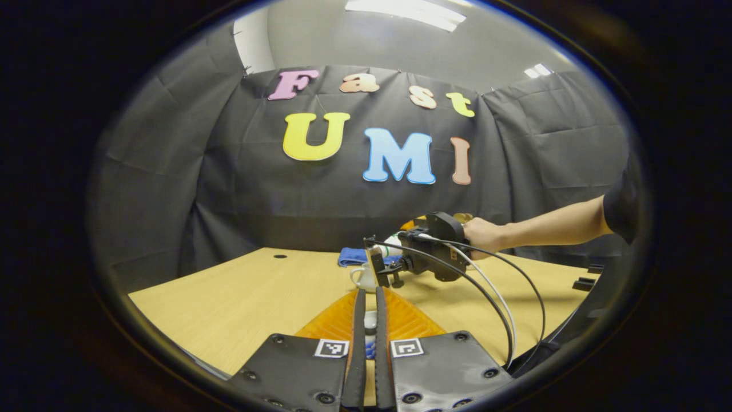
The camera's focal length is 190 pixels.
* **range offset the point at (248, 245) behind the point at (244, 319):** 56.4 centimetres
* **the point at (464, 323) depth (from camera):** 22.9 centimetres
* **camera-to-point at (234, 207) distance:** 74.2 centimetres
* **farthest of the point at (450, 306) and the point at (463, 111):** The point at (463, 111)
* **point-to-point distance the point at (248, 245)–the point at (459, 284):** 92.7 centimetres
* **the point at (459, 284) depth estimate:** 41.6 centimetres
